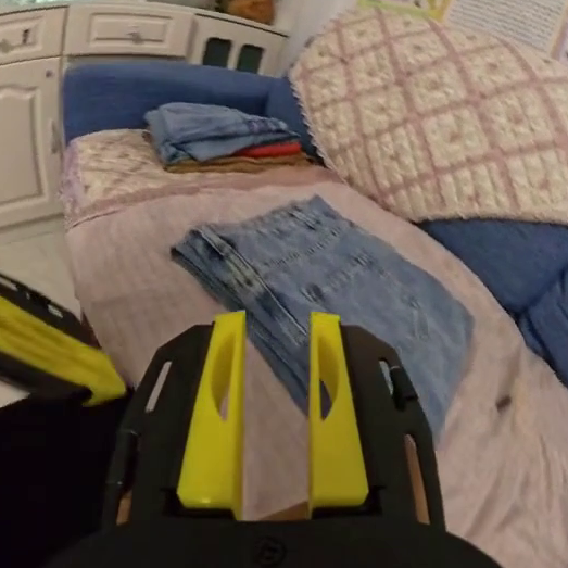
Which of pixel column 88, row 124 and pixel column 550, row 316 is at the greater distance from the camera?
Pixel column 88, row 124.

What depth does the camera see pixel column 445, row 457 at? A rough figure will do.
0.6 m.

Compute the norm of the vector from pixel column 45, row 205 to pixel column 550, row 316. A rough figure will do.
3.7 m.

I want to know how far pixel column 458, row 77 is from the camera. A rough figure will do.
1.1 m.

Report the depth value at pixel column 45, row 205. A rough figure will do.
2.3 m.

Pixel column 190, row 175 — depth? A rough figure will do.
1.3 m.

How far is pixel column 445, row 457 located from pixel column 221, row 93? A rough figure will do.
2.2 m.

